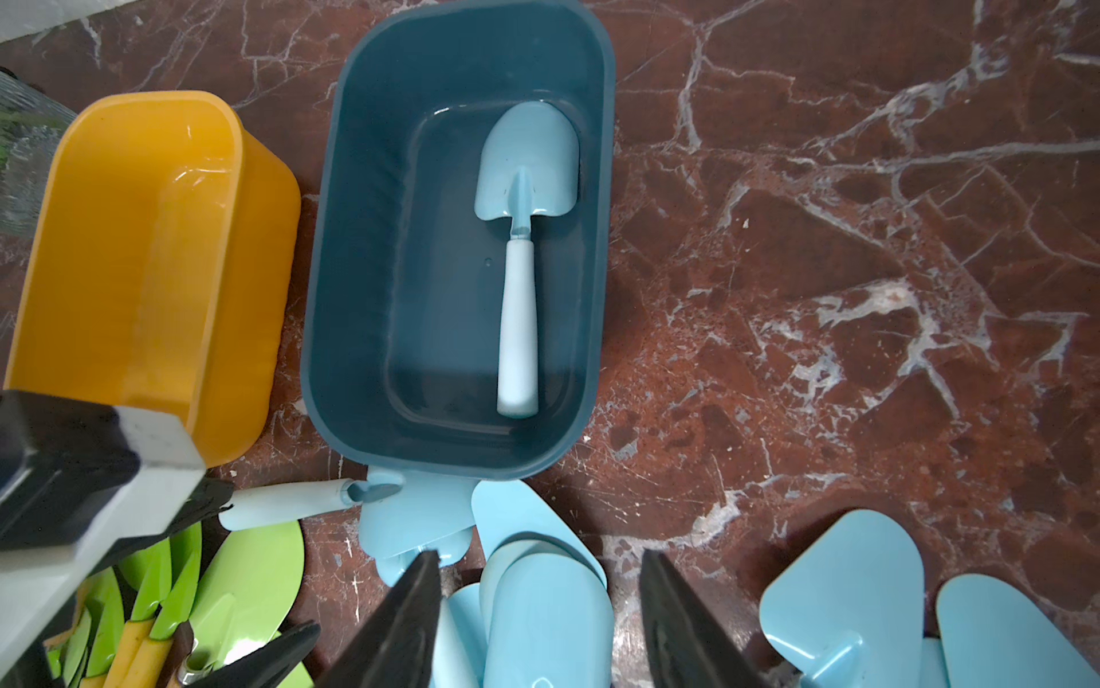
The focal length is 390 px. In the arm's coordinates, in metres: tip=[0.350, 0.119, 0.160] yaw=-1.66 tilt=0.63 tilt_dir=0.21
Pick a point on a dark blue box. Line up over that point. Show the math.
Dark blue box: at (333, 237)
Where the gripper would land: (592, 465)
Error right in the picture: about -0.146 m
Error up in the picture: about 0.127 m
Picture right, in the arm's axes = (cos(yaw), sin(yaw)) = (cos(-1.66), sin(-1.66)) = (-0.089, -0.996)
Picture up, in the arm's axes = (-sin(yaw), cos(yaw)) = (0.996, -0.089)
Move = error right * picture right + error up * picture up = -0.146 * (-0.089, -0.996) + 0.127 * (0.996, -0.089) = (0.139, 0.134) m
Target = tip + move = (0.350, 0.119) + (0.139, 0.134) = (0.489, 0.253) m
Distance to move = sqrt(0.139^2 + 0.134^2) = 0.193 m
Lined up before moving (within 0.02 m)? 0.193 >= 0.02, so no
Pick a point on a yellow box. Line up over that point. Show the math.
Yellow box: at (148, 237)
Where the gripper would land: (592, 465)
Error right in the picture: about -0.369 m
Error up in the picture: about 0.163 m
Picture right, in the arm's axes = (cos(yaw), sin(yaw)) = (cos(-1.66), sin(-1.66)) = (-0.089, -0.996)
Picture up, in the arm's axes = (-sin(yaw), cos(yaw)) = (0.996, -0.089)
Move = error right * picture right + error up * picture up = -0.369 * (-0.089, -0.996) + 0.163 * (0.996, -0.089) = (0.195, 0.353) m
Target = tip + move = (0.350, 0.119) + (0.195, 0.353) = (0.545, 0.472) m
Distance to move = sqrt(0.195^2 + 0.353^2) = 0.403 m
Lined up before moving (within 0.02 m)? 0.403 >= 0.02, so no
